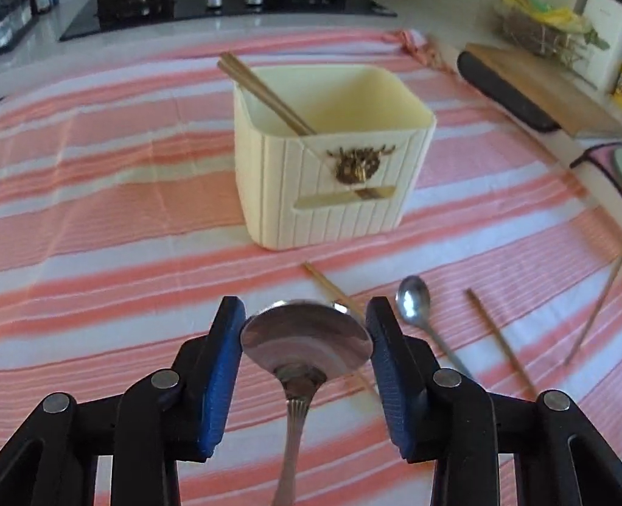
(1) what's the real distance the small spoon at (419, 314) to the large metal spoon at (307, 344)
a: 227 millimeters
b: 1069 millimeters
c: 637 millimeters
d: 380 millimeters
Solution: a
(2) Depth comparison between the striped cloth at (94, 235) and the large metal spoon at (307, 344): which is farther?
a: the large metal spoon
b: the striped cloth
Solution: b
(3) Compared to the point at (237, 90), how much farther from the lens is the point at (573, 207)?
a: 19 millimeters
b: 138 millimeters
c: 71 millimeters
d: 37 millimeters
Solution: b
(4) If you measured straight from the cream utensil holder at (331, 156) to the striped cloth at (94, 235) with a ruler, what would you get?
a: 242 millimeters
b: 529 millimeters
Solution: a
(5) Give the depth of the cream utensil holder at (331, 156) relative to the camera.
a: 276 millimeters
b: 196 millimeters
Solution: a
